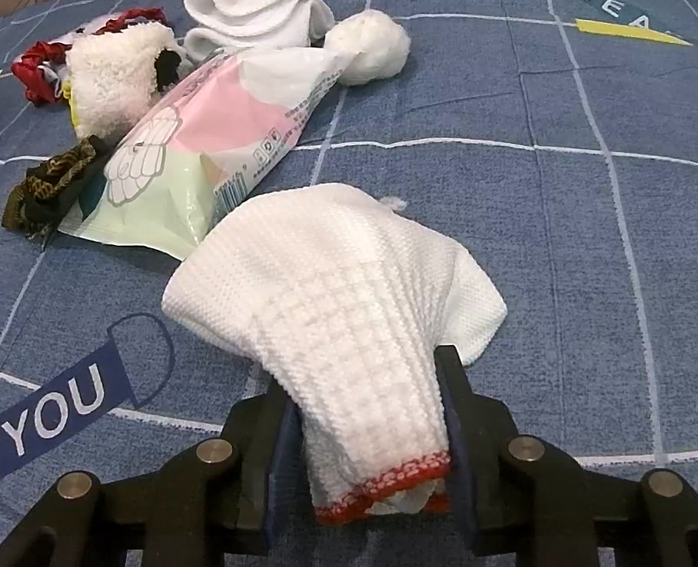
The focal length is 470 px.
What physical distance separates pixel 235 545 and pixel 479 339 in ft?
0.301

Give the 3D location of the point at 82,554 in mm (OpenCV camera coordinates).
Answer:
(-39, 41, 54)

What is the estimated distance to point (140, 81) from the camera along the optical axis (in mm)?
191

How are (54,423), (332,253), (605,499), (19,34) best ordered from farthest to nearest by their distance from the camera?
(19,34) → (54,423) → (332,253) → (605,499)

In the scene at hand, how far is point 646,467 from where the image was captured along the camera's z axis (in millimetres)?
108

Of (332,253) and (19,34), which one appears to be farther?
(19,34)

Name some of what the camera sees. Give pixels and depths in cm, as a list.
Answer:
- white ball (369, 48): 19.3 cm
- white waffle-knit cloth (347, 301): 10.0 cm
- pink-green wipes pack (200, 147): 15.8 cm
- blue checked cloth (676, 217): 15.4 cm

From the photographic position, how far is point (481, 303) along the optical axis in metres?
0.135

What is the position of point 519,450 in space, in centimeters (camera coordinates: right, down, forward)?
(3.0, 3.0, 7.7)

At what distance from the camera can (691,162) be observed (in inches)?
6.59

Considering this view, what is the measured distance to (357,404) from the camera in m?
0.092

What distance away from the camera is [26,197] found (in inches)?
6.65

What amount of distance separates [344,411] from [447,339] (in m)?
0.046

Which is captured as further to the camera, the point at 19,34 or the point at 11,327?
the point at 19,34

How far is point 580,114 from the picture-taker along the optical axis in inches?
7.53

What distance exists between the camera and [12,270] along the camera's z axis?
0.182 metres

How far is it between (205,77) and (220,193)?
2.40 inches

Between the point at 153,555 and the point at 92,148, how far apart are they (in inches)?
7.34
